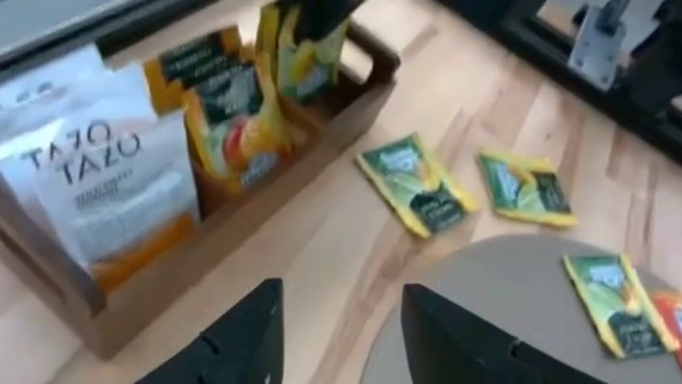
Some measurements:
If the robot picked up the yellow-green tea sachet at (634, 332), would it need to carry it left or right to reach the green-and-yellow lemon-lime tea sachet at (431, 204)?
left

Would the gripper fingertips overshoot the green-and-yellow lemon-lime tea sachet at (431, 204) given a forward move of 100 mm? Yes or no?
no

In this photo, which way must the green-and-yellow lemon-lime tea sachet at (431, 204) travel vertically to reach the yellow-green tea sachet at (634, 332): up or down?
down

